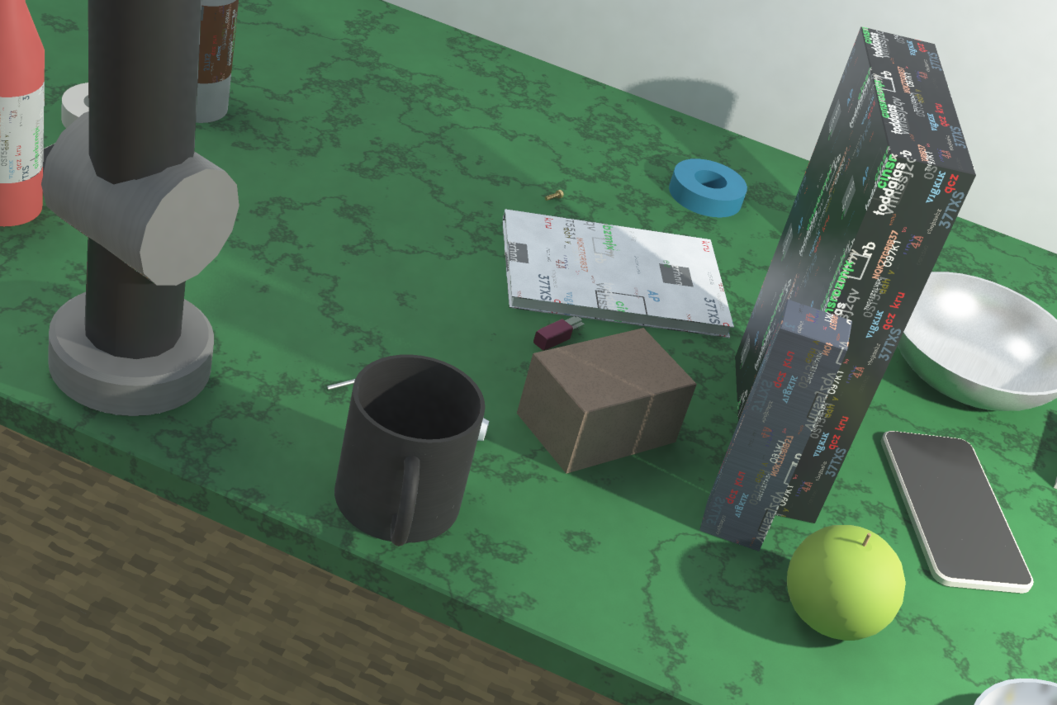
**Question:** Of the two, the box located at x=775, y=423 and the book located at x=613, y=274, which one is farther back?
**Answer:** book

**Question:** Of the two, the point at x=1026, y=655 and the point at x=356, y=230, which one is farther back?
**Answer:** point at x=356, y=230

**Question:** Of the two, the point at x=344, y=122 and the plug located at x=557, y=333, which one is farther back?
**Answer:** point at x=344, y=122

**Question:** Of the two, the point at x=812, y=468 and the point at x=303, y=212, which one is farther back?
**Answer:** point at x=303, y=212

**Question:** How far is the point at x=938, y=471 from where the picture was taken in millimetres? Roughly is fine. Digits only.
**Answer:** 1154

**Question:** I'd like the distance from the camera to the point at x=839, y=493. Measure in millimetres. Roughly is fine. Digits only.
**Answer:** 1121

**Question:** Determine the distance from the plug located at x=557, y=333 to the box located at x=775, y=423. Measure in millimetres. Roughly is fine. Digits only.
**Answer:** 248

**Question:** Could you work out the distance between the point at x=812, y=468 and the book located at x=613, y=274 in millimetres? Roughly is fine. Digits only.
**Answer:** 287

